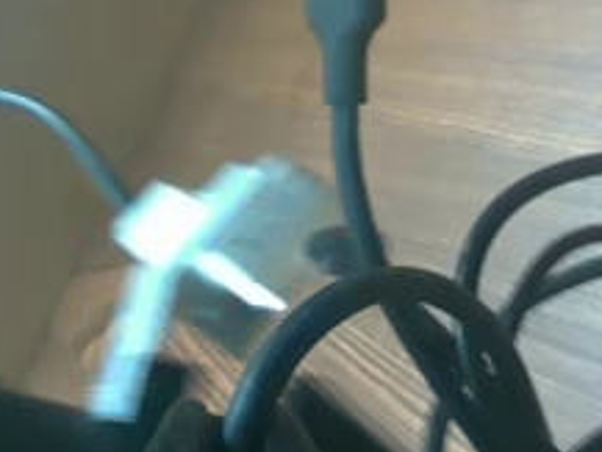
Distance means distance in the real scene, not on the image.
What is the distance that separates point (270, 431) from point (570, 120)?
0.40 meters

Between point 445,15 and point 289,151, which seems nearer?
point 445,15

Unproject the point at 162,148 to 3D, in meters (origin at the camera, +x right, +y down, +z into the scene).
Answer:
(-0.131, -0.074, 0.841)

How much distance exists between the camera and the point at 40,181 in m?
0.86

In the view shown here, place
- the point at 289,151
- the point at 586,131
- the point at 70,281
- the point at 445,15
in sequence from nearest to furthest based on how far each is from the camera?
the point at 586,131 < the point at 445,15 < the point at 289,151 < the point at 70,281

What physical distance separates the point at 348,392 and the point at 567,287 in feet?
0.47

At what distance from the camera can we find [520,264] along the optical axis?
44.3cm

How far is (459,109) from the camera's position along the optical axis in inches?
20.48

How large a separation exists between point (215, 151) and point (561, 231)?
0.38 metres

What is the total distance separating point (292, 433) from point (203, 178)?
67.0 centimetres

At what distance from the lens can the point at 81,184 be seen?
2.900 ft

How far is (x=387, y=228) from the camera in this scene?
1.739 ft

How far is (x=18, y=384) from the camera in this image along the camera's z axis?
89.9 cm

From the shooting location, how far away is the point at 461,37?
21.33 inches

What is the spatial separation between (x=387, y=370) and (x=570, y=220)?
126mm

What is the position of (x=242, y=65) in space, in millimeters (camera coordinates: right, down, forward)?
(-51, -140, 771)

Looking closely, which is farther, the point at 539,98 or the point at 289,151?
the point at 289,151

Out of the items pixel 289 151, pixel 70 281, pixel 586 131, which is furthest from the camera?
pixel 70 281

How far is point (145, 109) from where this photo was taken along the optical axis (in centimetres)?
89.3

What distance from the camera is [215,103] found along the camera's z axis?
2.585 feet

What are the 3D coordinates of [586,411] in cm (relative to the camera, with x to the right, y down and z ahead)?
(11.6, 7.4, 38.7)

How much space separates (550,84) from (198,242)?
301 mm
